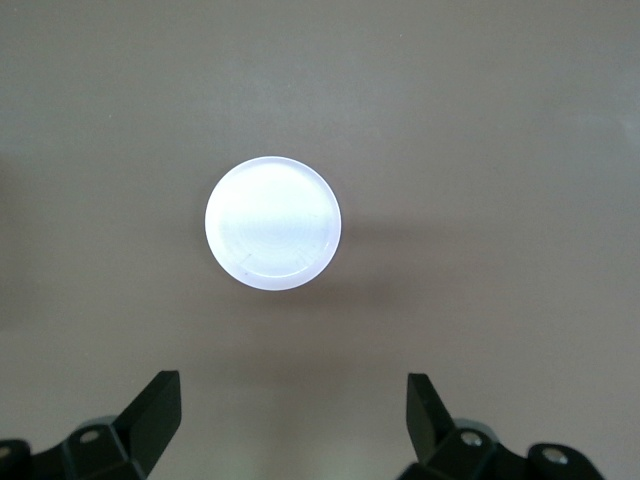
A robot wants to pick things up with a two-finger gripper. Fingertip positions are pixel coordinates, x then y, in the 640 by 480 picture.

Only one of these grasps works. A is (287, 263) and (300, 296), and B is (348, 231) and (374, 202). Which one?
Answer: A

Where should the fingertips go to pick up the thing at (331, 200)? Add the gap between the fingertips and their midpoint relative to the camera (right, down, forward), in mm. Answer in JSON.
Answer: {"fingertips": [[311, 249], [334, 264]], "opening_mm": 40, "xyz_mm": [1, 22, 553]}

